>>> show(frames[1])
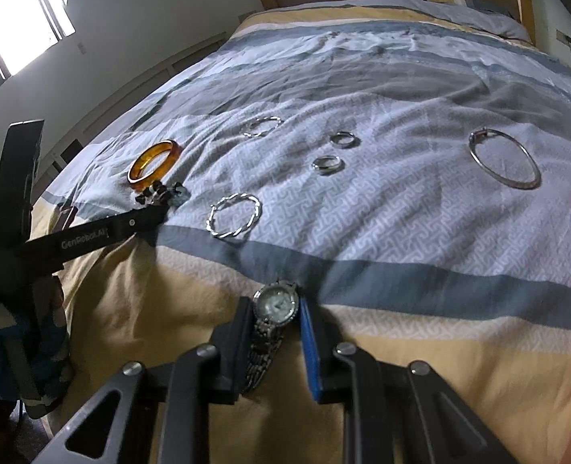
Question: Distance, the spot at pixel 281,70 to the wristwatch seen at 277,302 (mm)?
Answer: Approx. 382 millimetres.

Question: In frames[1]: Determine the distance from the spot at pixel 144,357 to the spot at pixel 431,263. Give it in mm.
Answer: Approx. 156 millimetres.

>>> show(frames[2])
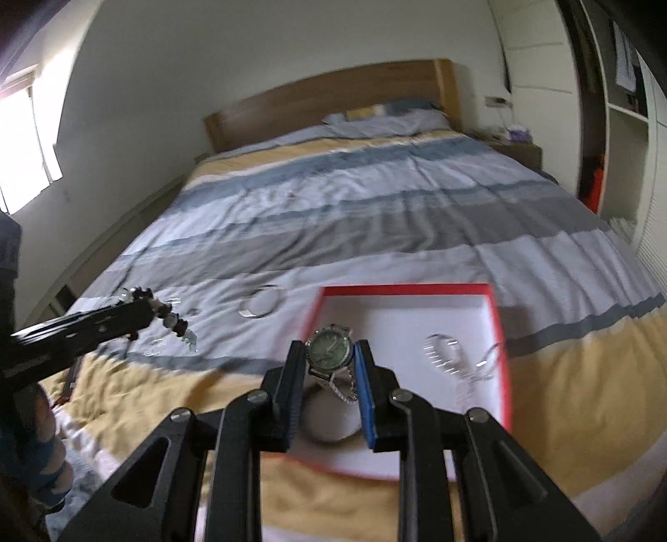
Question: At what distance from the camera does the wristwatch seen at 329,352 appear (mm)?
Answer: Approx. 117 millimetres.

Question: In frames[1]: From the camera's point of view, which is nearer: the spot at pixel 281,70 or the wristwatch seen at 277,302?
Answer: The wristwatch seen at 277,302.

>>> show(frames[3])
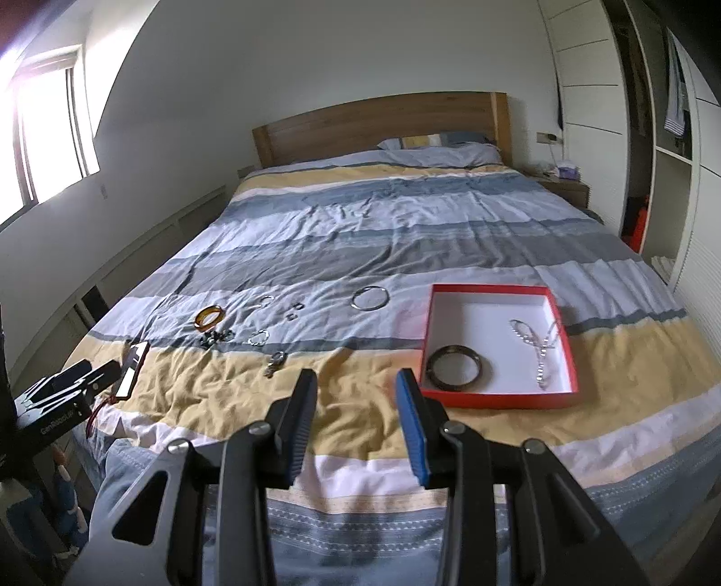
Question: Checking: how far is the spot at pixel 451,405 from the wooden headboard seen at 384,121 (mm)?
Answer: Approx. 1838 millimetres.

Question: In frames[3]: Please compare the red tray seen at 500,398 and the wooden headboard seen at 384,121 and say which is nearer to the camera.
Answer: The red tray.

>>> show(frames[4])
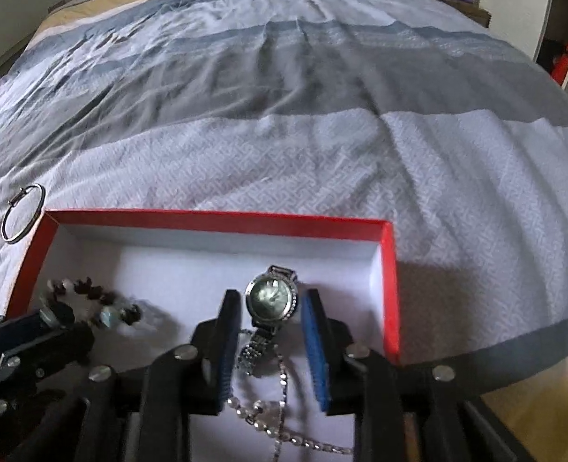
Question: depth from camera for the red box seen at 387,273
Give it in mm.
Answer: Approx. 111 millimetres.

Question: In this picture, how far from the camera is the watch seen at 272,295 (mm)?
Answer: Approx. 120 millimetres.

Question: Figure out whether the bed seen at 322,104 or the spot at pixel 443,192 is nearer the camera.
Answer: The spot at pixel 443,192.

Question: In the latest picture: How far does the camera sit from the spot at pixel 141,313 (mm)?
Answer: Approx. 136 millimetres.

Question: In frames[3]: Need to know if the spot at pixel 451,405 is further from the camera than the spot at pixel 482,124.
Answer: No.

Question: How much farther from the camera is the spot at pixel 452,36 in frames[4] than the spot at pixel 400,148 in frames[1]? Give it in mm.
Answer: 157 millimetres.

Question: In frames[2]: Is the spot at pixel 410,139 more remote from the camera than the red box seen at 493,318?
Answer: Yes.

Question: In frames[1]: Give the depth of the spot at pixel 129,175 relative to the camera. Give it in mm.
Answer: Approx. 249 millimetres.

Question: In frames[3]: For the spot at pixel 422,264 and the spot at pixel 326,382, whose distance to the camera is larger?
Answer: The spot at pixel 422,264.

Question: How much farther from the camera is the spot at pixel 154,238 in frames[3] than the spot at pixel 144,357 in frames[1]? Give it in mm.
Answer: 1281 millimetres.

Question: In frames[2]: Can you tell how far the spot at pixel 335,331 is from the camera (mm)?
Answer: Approx. 123 millimetres.

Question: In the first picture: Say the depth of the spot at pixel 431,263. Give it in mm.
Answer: Approx. 100 millimetres.

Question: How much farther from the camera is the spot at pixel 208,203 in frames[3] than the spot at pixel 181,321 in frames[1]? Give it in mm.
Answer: 1768 millimetres.

